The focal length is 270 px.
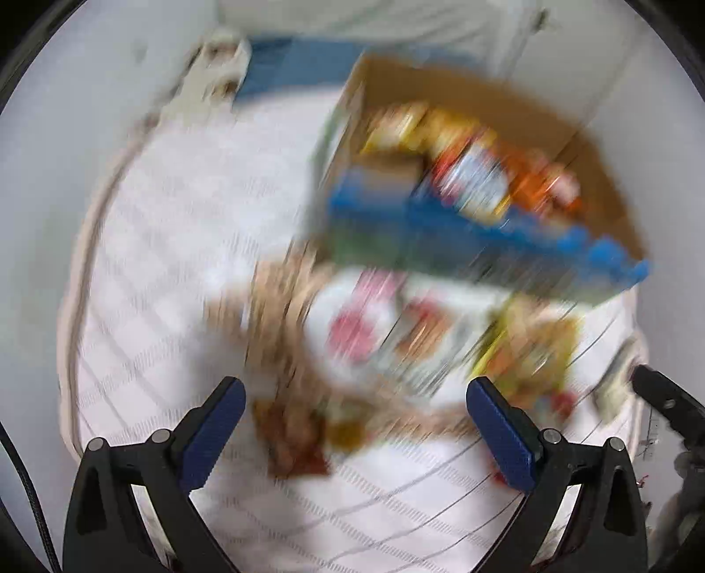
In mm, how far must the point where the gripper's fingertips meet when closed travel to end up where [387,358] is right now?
94

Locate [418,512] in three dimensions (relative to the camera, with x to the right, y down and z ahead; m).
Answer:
(0.063, 0.208, 0.196)

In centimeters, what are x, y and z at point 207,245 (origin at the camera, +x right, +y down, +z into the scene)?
(-13.2, -4.8, 21.5)

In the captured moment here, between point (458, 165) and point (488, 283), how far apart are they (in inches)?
4.91

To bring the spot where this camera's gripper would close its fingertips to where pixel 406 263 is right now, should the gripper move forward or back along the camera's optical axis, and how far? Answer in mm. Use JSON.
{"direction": "forward", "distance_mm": 68}

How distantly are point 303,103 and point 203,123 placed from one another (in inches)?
5.46

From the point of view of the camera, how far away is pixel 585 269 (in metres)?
0.155

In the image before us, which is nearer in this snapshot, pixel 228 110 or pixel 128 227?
pixel 128 227

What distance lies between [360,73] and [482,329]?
29.0 cm

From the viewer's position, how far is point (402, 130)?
24.2cm

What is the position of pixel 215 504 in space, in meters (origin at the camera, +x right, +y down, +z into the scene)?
(-0.133, 0.198, 0.178)

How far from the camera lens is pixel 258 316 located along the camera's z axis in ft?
0.707

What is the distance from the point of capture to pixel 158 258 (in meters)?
0.206

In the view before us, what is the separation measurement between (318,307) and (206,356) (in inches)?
4.17

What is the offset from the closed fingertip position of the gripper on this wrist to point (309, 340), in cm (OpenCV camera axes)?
(-3.6, -0.1, 8.7)

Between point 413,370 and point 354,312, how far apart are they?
0.070m

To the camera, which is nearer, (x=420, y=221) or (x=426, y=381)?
(x=420, y=221)

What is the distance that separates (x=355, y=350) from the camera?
8.62 inches

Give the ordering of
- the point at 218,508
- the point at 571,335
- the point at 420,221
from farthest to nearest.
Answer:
the point at 571,335 > the point at 218,508 > the point at 420,221

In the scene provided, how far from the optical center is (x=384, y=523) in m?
0.191

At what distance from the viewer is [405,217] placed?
0.137m

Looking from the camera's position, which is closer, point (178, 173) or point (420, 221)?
point (420, 221)

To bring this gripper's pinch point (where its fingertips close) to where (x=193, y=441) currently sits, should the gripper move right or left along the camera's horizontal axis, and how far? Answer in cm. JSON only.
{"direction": "left", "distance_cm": 4.7}

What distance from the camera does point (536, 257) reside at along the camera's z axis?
0.502 ft

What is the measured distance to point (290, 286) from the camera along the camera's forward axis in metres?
0.221

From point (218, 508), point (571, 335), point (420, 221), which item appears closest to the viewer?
point (420, 221)

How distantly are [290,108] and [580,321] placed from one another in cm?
44.4
